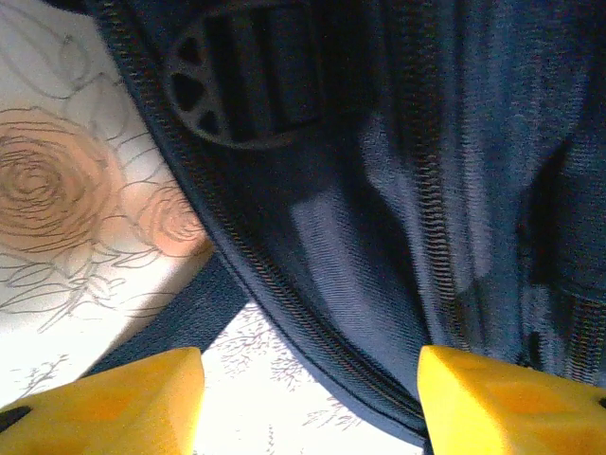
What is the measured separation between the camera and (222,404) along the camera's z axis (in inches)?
5.78

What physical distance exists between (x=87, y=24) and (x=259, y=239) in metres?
0.075

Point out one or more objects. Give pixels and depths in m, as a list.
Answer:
- dark strap (181,323): 0.127 m
- black buckle (237,77): 0.082 m

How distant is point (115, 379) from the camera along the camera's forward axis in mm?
74

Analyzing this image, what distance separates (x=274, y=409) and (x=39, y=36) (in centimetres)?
15.6

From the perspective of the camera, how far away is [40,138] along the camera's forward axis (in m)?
0.098

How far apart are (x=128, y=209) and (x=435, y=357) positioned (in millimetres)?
97

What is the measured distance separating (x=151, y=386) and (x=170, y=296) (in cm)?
5.9

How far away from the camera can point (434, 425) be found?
87 mm

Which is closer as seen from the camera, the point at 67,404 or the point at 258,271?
the point at 67,404

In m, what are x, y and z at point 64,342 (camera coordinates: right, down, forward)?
(-0.073, 0.035, 0.111)

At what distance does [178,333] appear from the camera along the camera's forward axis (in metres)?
0.127

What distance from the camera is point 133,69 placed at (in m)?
0.084

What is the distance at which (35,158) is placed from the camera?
9.9 centimetres

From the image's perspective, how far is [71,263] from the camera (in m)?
0.108

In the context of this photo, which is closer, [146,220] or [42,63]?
[42,63]

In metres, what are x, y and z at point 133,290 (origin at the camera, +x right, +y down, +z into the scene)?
(-0.056, 0.020, 0.120)

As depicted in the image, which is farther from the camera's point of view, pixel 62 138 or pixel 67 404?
pixel 62 138
